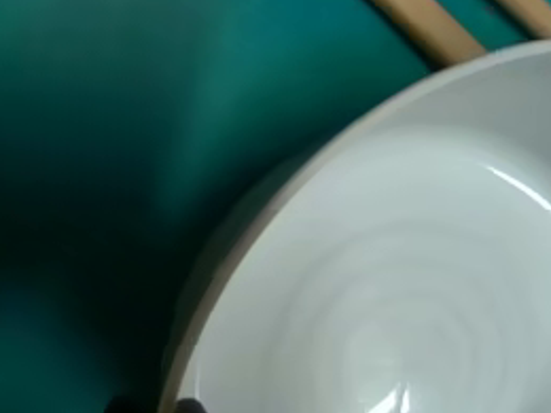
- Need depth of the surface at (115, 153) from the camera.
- That's 12.2 centimeters.
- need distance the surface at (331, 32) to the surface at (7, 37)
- 6.0 centimeters or so.
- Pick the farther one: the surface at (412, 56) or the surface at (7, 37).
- Looks like the surface at (412, 56).
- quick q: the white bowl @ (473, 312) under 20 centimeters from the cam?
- Yes
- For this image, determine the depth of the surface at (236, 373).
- Roughly 13.1 centimeters from the viewpoint.
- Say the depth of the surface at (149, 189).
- The surface at (149, 189) sits about 12.6 centimeters away.
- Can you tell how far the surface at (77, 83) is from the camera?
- It's about 11.8 centimeters away.
